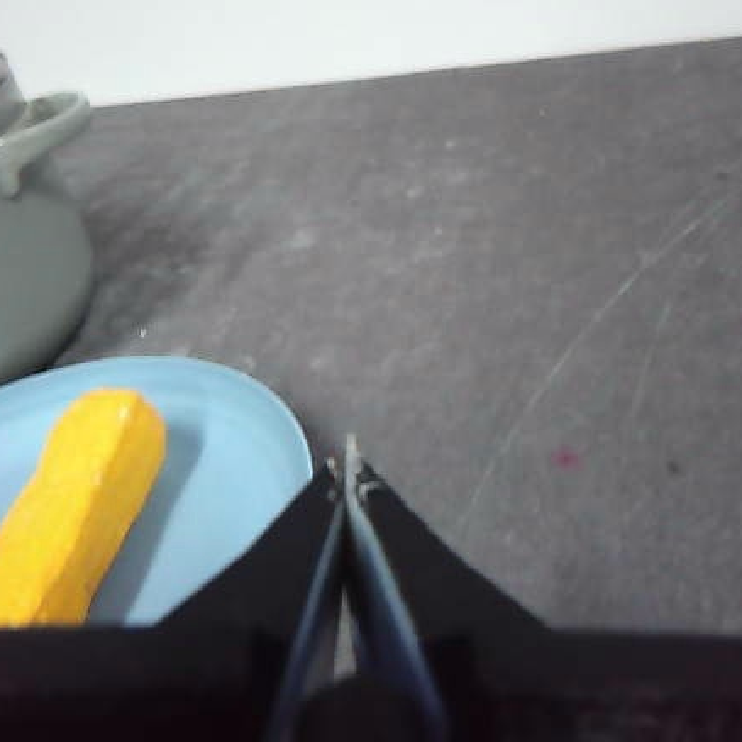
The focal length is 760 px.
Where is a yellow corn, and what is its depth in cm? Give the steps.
Pixel: (53, 548)
Opposite edges: (16, 500), (115, 555)
Span in pixels = √((115 - 16)² + (555 - 500)²) = 113 px
Physical span ≈ 3.9 cm
Distance = focal length × physical span / span in pixels = 760 × 3.9 / 113 = 26.2 cm
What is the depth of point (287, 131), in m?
0.662
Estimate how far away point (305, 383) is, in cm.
35.8
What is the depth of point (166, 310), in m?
0.437
